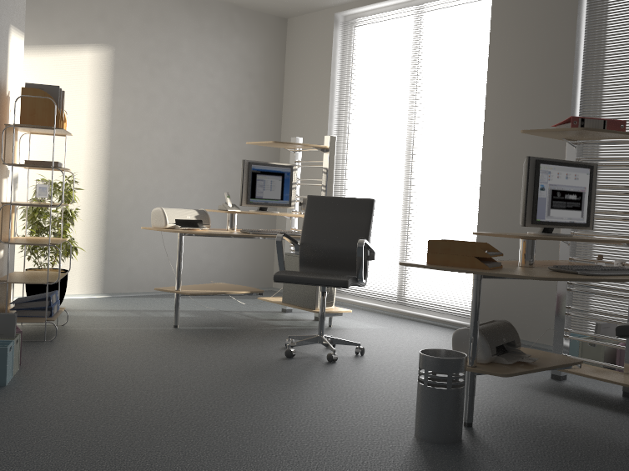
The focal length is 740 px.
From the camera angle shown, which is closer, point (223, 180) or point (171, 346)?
point (171, 346)

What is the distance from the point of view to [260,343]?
16.9ft

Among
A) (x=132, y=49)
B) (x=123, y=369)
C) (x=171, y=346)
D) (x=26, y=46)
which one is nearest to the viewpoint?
(x=123, y=369)

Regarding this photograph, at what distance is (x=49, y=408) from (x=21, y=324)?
7.12 ft

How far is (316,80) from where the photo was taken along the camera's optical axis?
7.70m

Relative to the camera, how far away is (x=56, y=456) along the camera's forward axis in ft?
9.16

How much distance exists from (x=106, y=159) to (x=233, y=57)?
1767 mm

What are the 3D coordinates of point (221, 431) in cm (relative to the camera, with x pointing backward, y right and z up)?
(-318, -39, -83)

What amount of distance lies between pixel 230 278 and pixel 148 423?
468 centimetres

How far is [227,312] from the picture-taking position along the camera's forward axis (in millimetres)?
6473

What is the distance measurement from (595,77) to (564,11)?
1.85 feet

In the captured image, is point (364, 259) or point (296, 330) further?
point (296, 330)

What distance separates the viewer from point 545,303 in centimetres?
551

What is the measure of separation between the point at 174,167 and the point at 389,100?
2222mm

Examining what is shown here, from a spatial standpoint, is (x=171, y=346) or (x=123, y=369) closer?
(x=123, y=369)

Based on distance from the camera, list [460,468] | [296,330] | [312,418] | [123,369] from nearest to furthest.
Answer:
[460,468]
[312,418]
[123,369]
[296,330]

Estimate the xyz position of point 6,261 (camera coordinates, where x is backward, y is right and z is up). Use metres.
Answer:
(-5.40, -2.20, -0.18)

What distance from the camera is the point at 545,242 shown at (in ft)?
18.1

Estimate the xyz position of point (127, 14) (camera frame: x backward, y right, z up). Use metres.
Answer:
(-6.97, -1.75, 2.07)

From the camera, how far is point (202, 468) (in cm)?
274

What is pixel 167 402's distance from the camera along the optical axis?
3.58m

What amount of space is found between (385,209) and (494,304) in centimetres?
156

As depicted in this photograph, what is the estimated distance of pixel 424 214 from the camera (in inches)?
259
